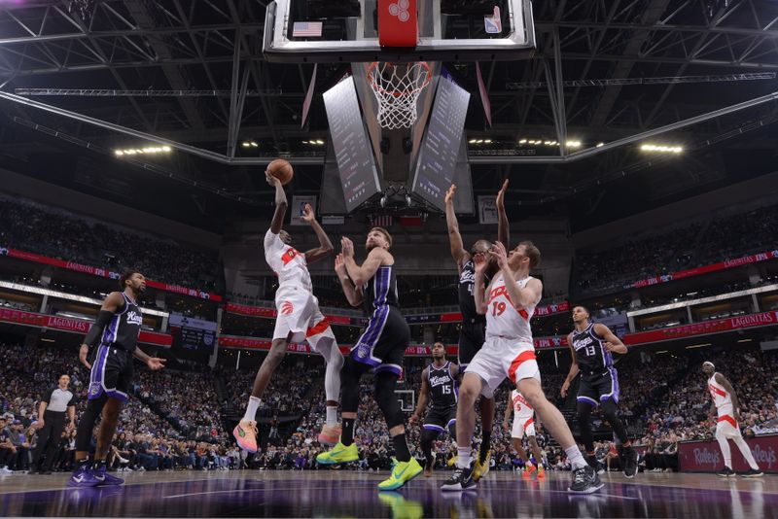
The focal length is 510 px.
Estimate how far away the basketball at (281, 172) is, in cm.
528.1
